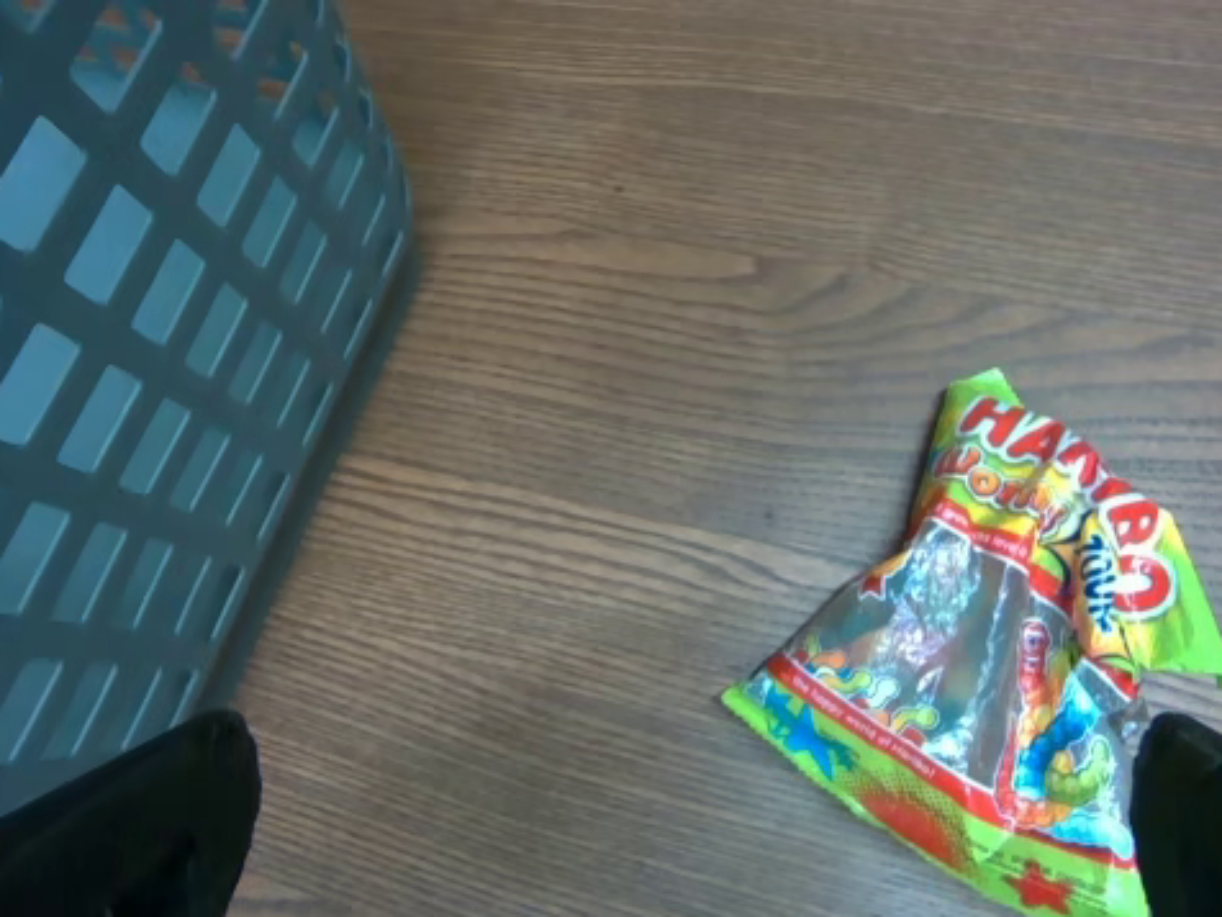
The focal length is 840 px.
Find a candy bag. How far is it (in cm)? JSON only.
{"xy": [946, 697], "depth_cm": 26.7}
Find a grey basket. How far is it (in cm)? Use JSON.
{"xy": [134, 214], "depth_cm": 19.8}
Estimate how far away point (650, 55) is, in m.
0.402
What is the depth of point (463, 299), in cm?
36.9
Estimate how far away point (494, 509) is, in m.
0.338
